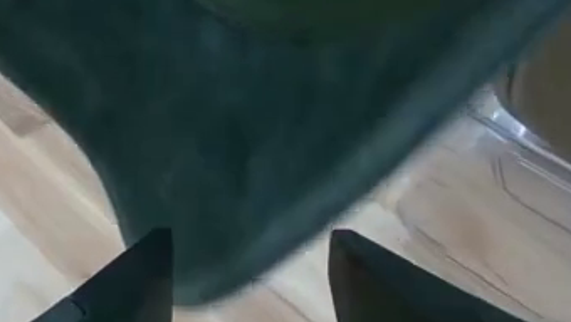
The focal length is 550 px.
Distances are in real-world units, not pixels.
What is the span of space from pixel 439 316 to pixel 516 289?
0.966 feet

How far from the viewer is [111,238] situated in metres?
0.31

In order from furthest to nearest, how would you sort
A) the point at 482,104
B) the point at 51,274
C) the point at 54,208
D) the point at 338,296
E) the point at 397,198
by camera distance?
the point at 482,104, the point at 397,198, the point at 54,208, the point at 51,274, the point at 338,296

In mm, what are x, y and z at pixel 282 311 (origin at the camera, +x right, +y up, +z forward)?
(-3, -82, 302)

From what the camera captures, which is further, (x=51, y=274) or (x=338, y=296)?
(x=51, y=274)

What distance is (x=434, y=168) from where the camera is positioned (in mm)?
396

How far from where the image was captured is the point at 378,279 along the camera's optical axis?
8.5 cm

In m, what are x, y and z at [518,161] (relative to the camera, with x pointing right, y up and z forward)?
(0.162, 0.000, 0.414)

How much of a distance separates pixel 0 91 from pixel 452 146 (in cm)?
33.6

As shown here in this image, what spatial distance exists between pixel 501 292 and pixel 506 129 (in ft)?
0.48

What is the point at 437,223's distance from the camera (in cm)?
36.3

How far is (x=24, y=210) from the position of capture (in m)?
0.32

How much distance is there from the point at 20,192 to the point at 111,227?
6.5 centimetres

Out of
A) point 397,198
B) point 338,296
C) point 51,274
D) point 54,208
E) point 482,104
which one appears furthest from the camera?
point 482,104

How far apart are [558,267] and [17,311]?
31.5cm

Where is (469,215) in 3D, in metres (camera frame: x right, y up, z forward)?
(0.116, -0.035, 0.372)

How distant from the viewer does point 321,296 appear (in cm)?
31.3

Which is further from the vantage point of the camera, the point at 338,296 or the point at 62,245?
the point at 62,245

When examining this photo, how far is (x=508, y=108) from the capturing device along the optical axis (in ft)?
1.36

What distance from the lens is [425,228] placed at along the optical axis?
358 millimetres

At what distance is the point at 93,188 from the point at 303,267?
0.14m

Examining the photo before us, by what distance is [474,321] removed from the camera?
72mm

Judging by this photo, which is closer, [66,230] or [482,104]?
[66,230]
